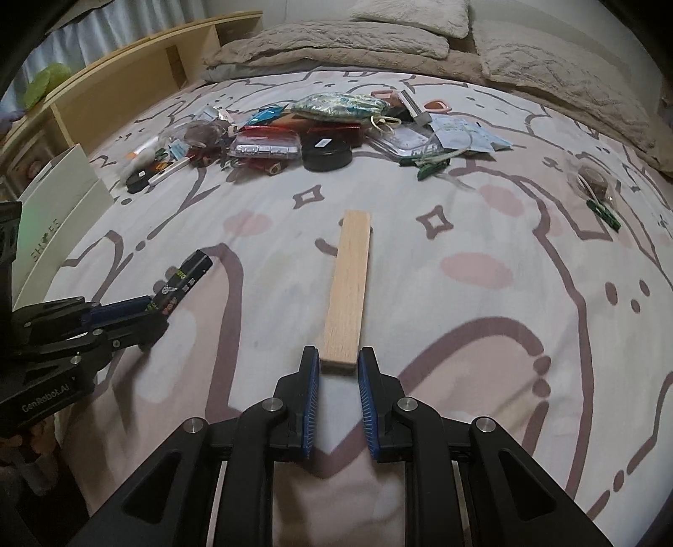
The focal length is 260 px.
Prompt: What's the grasp width for the wood block at (340, 341)? Tell me briefly.
Response: 0.017 meters wide.

